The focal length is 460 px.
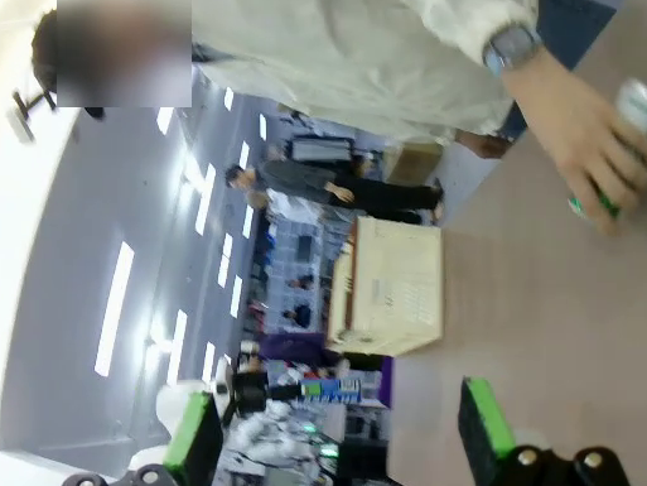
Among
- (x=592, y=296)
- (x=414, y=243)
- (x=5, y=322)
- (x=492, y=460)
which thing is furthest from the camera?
(x=5, y=322)

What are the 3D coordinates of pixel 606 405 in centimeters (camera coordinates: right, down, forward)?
(30.9, 17.3, 41.2)

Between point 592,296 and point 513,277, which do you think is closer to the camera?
point 592,296

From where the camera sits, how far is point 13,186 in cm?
215.5

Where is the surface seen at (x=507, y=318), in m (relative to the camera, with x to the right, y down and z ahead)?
(0.311, 0.125, 0.725)

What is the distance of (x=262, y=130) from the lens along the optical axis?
560.6 cm

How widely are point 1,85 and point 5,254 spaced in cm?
128.3

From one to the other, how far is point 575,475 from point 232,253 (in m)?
5.71

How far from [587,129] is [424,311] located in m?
0.66

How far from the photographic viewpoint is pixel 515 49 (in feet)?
1.29

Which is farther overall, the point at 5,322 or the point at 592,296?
the point at 5,322

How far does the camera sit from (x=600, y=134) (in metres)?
0.35

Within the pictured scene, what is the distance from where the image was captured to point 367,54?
712 millimetres

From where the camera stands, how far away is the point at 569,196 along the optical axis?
559 millimetres

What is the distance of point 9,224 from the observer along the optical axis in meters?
2.04

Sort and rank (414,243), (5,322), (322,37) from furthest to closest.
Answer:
(5,322) → (414,243) → (322,37)

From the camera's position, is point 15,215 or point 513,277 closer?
point 513,277

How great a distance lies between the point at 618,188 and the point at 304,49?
0.55m

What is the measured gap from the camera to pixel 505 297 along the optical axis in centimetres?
74.6

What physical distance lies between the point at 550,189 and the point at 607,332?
0.25 meters

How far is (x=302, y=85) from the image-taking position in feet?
2.66

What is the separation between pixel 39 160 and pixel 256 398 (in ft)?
7.19

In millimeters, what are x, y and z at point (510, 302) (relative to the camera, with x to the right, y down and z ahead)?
(314, 98, 725)
